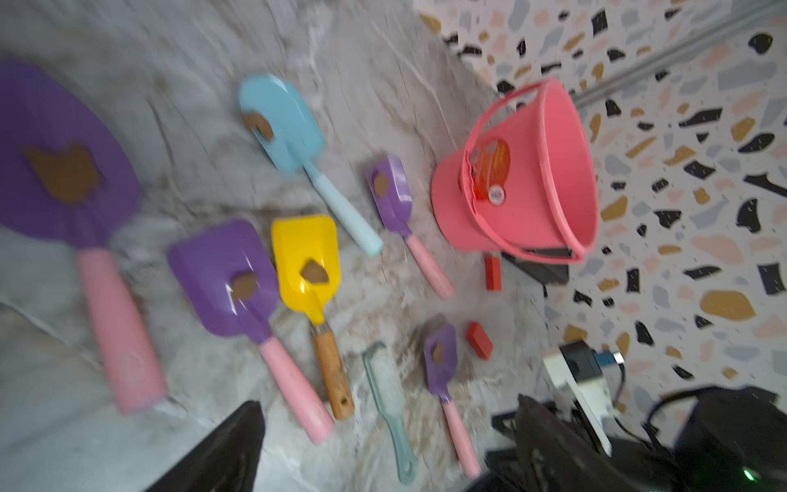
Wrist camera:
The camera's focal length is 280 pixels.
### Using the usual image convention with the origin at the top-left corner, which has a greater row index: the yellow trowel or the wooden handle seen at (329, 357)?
the wooden handle

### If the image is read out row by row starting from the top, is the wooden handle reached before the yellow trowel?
no

